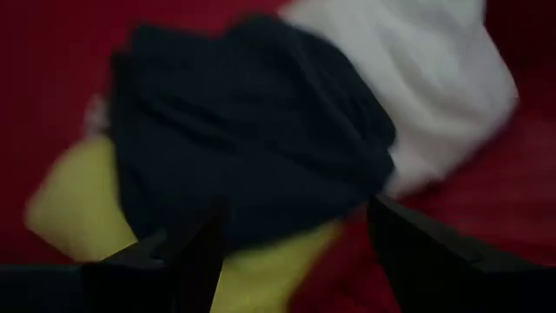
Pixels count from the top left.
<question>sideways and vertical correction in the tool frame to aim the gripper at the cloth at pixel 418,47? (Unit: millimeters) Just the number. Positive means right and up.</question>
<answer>[109, 64]</answer>
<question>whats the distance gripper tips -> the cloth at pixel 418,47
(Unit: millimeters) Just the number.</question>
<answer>207</answer>
